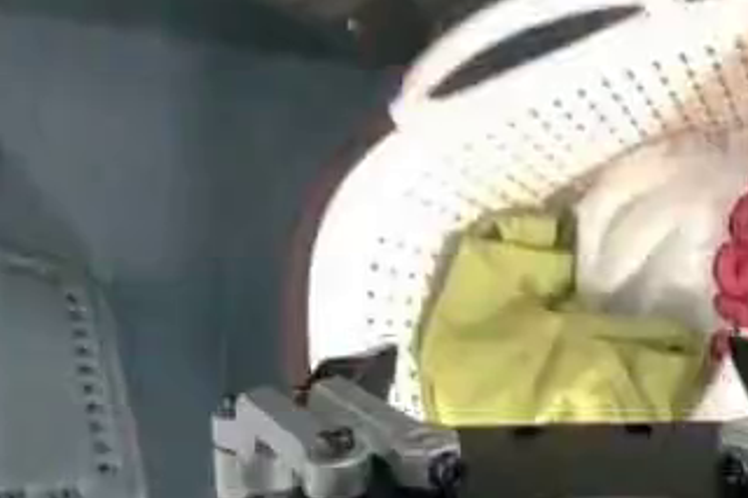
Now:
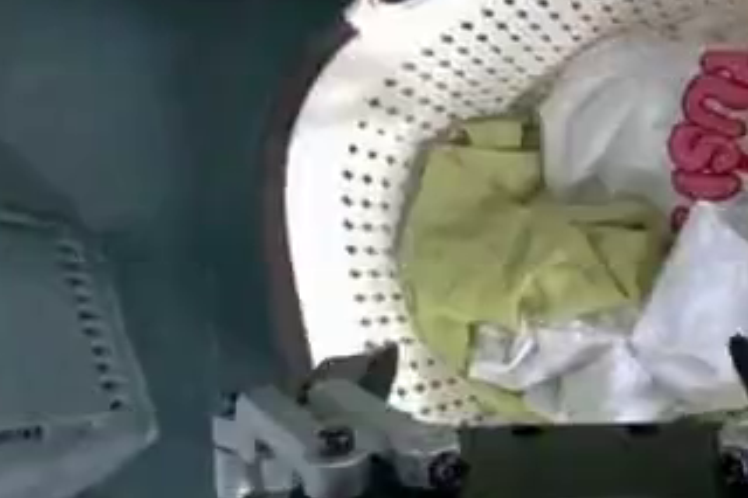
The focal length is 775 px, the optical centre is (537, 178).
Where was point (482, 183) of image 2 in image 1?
[511, 283]
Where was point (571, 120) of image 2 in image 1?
[609, 224]
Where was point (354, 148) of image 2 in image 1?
[383, 239]
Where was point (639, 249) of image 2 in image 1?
[676, 375]
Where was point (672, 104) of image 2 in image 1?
[718, 220]
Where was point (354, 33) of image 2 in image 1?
[396, 127]
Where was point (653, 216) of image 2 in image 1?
[692, 340]
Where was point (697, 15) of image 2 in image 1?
out of view
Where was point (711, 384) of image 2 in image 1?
out of view
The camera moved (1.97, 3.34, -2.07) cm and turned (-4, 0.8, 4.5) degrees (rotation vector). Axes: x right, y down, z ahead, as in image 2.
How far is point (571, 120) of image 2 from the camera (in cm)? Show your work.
Match in image 1: (609, 224)
Lens distortion: small
Without the rotation = (609, 224) rotated by (4, -0.8, -4.5) degrees = (599, 165)
Disparity in y = 165 - 120 = 45 px
Pixels from centre = 165 - 178 = -13 px
Depth = (focal length * move down - pixels from centre * move ahead) / disparity = (775 * 3.34 - (-13) * (-2.07)) / 45 = (2588.5 - 26.91) / 45 = 2561.59 / 45 = 56.9 cm
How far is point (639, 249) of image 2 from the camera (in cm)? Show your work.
Match in image 1: (676, 375)
Lens distortion: small
Without the rotation = (676, 375) rotated by (4, -0.8, -4.5) degrees = (676, 307)
Disparity in y = 307 - 249 = 58 px
Pixels from centre = 307 - 178 = 129 px
Depth = (focal length * move down - pixels from centre * move ahead) / disparity = (775 * 3.34 - 129 * (-2.07)) / 58 = (2588.5 - (-267.03)) / 58 = 2855.53 / 58 = 49.2 cm
